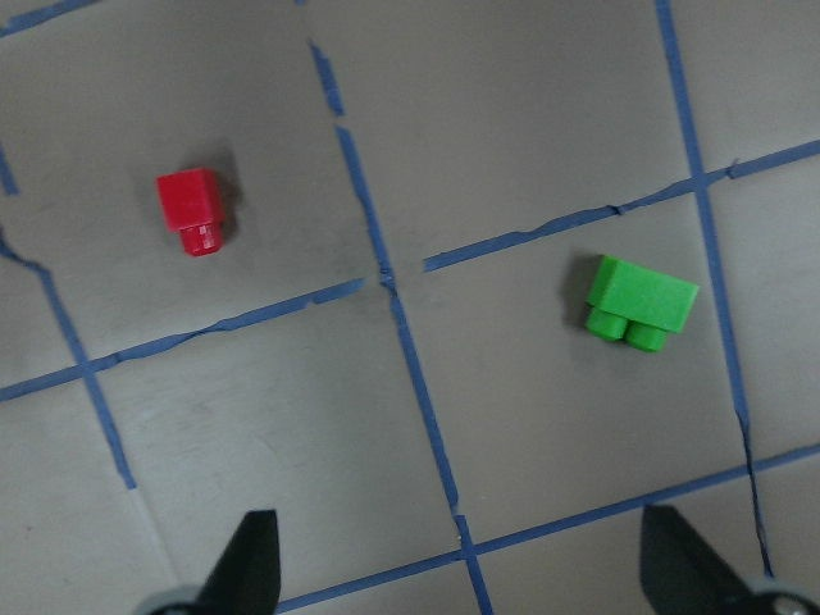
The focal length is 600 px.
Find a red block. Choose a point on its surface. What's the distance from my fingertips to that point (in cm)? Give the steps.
Where the fingertips would meet: at (456, 522), depth ≈ 16.0 cm
Red block: at (192, 212), depth ≈ 40.0 cm
Forward = object depth - fingertip depth = 40.0 - 16.0 = 24.0 cm
Right of the fingertips ≈ -15.9 cm
Down from the fingertips ≈ -12.2 cm
Straight-line distance = sqrt(forward^2 + right^2 + down^2) = sqrt(24.0^2 + (-15.9)^2 + (-12.2)^2) = 31.3 cm
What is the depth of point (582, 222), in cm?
43.9
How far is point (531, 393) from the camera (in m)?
0.464
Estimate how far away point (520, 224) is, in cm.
43.8
